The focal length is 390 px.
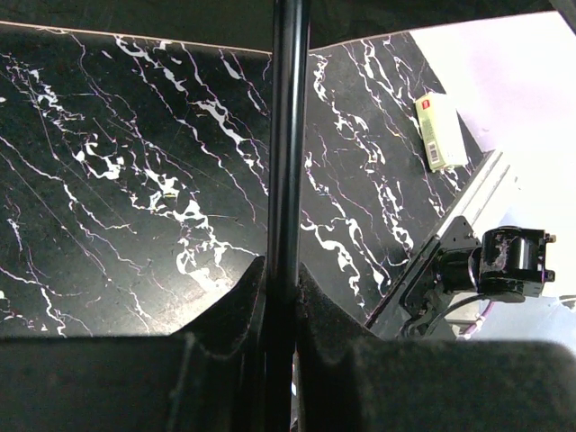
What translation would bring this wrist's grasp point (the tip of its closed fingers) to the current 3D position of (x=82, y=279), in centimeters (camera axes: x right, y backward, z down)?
(-17.4, -18.2, 3.5)

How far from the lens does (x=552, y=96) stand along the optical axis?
0.59 metres

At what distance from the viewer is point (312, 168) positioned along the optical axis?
484mm

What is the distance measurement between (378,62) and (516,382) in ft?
2.03

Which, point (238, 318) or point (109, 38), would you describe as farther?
point (109, 38)

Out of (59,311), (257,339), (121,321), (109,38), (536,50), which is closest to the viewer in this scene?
(257,339)

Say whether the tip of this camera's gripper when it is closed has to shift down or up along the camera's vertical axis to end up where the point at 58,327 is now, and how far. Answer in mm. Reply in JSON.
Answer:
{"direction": "down", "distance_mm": 72}

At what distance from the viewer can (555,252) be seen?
0.44 meters

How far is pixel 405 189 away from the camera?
0.57 m

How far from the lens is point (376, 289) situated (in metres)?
0.51

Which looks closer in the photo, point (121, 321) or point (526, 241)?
point (121, 321)

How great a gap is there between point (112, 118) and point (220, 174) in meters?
0.12

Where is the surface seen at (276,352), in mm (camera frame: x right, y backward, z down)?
(-3, -99, 35)

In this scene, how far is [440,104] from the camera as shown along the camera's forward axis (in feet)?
1.94

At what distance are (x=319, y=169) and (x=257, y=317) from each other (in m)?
0.41

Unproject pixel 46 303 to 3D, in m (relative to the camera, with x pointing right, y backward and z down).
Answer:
(-0.198, -0.315, 0.072)

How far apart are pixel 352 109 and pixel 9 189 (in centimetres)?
40.8

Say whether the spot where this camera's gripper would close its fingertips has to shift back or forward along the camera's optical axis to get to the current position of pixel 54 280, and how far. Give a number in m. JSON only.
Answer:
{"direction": "forward", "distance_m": 0.172}

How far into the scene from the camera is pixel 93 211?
0.35 m

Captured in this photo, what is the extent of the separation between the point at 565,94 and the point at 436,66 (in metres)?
0.20

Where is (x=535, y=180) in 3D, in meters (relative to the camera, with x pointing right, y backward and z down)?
(0.452, -0.704, -0.065)

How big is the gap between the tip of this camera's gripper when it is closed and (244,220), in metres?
0.28

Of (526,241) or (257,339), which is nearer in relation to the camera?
(257,339)

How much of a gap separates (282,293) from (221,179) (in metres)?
0.33

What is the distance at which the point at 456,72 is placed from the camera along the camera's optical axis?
65.6 cm

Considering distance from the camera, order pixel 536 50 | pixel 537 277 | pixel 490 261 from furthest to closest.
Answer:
pixel 536 50, pixel 490 261, pixel 537 277

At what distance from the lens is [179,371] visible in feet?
0.10
